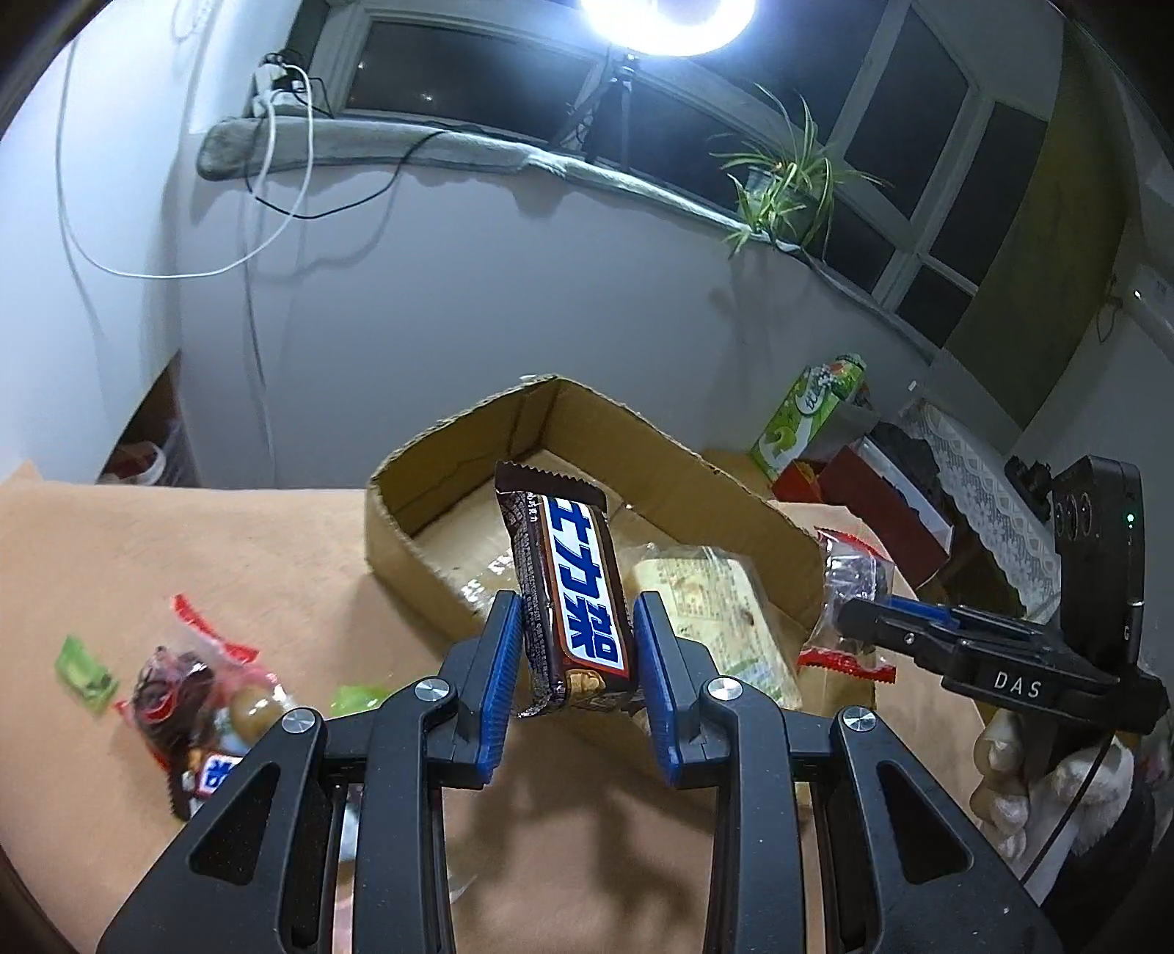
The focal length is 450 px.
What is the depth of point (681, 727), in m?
0.070
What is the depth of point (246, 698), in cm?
13.1
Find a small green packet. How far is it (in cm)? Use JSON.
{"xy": [348, 700], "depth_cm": 15.4}
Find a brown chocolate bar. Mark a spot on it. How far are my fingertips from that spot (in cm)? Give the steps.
Where the fingertips would meet: at (578, 605), depth ≈ 13.1 cm
Brown chocolate bar: at (580, 650), depth ≈ 10.2 cm
Ahead = object depth - fingertip depth = 10.2 - 13.1 = -2.9 cm
Right of the fingertips ≈ 0.1 cm
Down from the fingertips ≈ 0.4 cm
Total distance = √(ahead² + right² + down²) = √((-2.9)² + 0.1² + 0.4²) = 2.9 cm
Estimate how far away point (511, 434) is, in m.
0.284
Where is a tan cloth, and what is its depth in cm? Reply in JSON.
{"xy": [580, 853], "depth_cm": 14.7}
